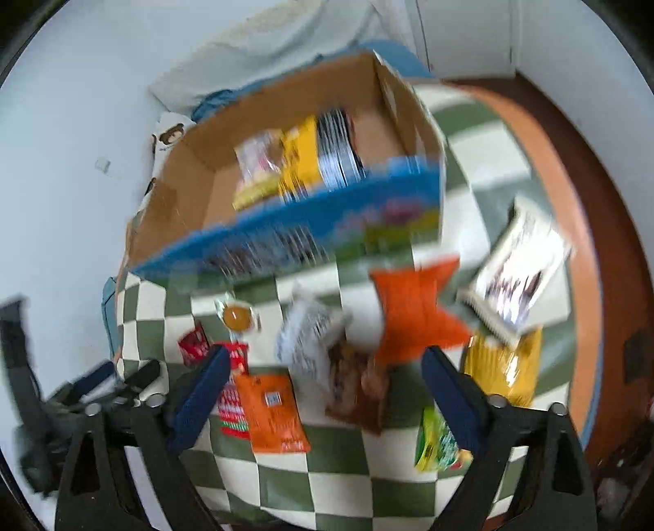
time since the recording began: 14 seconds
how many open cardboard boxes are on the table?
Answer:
just one
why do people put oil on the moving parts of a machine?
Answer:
oil cuts down friction so the parts move smoothly and wear out more slowly.
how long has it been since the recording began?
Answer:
14 seconds
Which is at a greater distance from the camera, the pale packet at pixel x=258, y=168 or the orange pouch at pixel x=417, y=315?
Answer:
pale packet
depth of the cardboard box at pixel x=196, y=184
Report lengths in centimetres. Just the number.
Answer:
38.8
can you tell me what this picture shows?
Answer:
two dark robot grippers reach toward a round table with a checkered cloth, where colorful snack-like packets lie scattered around an open cardboard box.
